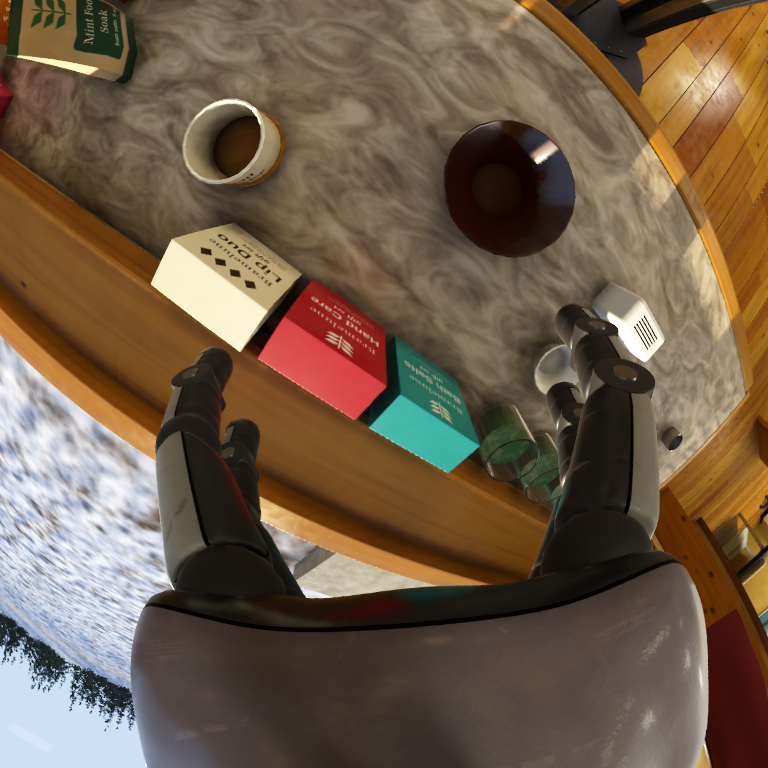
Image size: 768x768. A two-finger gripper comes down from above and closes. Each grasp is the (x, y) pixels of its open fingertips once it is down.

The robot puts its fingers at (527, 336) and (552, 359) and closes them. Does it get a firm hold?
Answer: Yes

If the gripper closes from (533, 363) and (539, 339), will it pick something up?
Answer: No

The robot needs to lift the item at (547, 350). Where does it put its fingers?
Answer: [[528, 334], [550, 361]]

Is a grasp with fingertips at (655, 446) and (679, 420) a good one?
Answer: Yes

